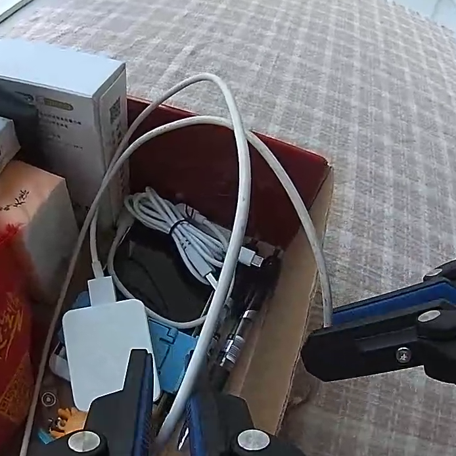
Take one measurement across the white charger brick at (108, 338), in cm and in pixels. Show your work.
True size ≈ 4.4 cm
Endpoints: (64, 346), (149, 331)
Size in pixels = √((149 - 64)² + (346 - 331)²) = 86 px
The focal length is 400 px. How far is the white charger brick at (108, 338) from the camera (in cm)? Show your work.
Distance from the camera = focal length · true size / size in pixels = 400 · 4.4 / 86 = 20.5 cm
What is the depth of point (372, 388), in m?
0.230
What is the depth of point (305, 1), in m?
0.520
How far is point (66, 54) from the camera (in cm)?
19.5
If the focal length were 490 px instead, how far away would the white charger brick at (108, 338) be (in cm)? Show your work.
Distance from the camera = focal length · true size / size in pixels = 490 · 4.4 / 86 = 25.1 cm
